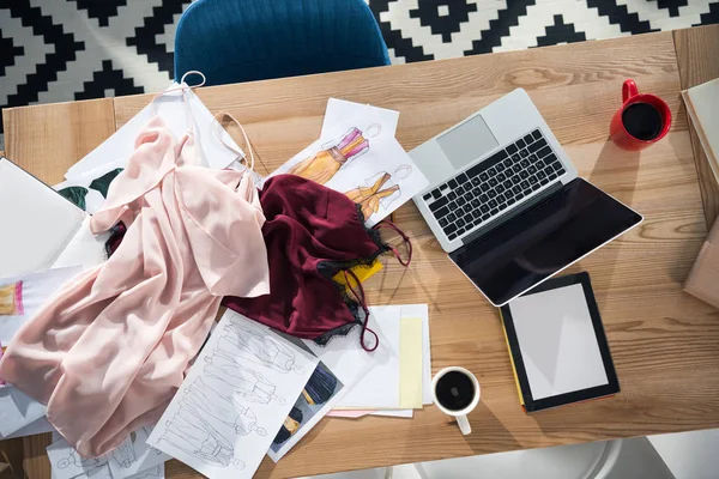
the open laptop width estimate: 0.32 m
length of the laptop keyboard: 0.27 m
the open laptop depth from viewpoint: 1.93 m
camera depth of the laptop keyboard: 1.93 m
